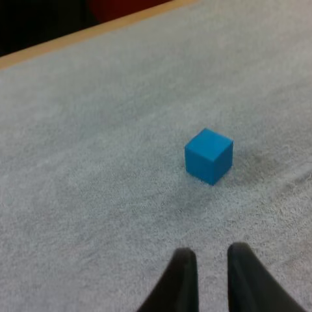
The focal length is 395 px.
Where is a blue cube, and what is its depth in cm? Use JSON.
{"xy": [208, 154], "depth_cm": 38.2}
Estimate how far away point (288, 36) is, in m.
0.573
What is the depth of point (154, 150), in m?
0.437
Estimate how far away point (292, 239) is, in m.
0.353
